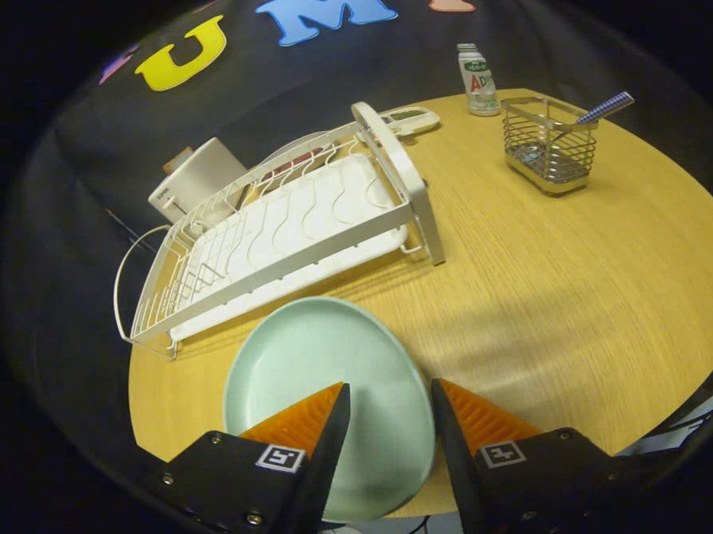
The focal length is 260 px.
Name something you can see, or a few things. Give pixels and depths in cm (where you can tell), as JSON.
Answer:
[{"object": "pale green plate", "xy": [319, 368], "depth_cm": 18.9}, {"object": "white box-like container", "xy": [195, 181], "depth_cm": 39.4}, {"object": "white dish rack", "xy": [287, 225], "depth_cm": 35.0}, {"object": "small white bottle", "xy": [478, 81]}, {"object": "blue checked handle", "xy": [603, 109]}, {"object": "wire basket", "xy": [547, 149]}]

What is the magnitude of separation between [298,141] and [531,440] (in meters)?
0.694

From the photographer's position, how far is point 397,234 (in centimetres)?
23.6

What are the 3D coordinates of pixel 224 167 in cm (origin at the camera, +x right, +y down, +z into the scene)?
(-29.9, -25.4, 48.9)

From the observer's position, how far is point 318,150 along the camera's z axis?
47.5 centimetres

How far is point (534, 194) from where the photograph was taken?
233 millimetres

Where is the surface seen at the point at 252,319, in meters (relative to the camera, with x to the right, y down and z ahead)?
(-0.122, 0.067, 0.283)

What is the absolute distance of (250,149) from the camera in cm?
69.4

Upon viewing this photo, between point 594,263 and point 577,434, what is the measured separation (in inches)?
6.93

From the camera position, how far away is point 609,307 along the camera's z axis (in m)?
0.122

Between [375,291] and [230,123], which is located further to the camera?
[230,123]

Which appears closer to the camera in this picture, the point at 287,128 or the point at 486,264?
the point at 486,264

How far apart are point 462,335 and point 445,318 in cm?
2.1

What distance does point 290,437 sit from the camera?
8.2 centimetres

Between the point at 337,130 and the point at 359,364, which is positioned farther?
the point at 337,130

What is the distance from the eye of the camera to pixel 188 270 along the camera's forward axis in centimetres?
39.6

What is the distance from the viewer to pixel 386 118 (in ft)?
1.631

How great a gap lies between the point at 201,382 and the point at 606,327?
0.411 metres
